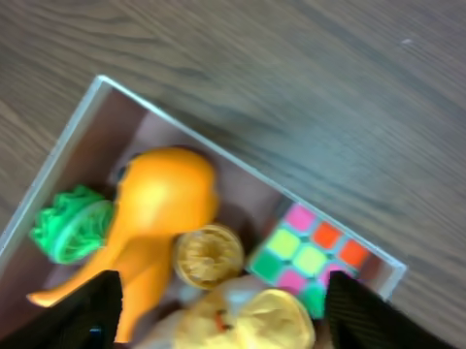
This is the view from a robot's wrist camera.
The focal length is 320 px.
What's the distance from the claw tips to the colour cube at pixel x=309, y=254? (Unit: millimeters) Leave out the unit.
117
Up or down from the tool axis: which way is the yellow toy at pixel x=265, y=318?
down
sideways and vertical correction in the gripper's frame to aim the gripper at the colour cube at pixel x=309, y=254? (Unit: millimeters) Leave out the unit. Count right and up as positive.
56, -56
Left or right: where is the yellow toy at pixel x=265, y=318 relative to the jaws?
right
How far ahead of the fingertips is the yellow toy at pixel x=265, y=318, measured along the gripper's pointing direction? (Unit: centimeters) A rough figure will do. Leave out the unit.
6
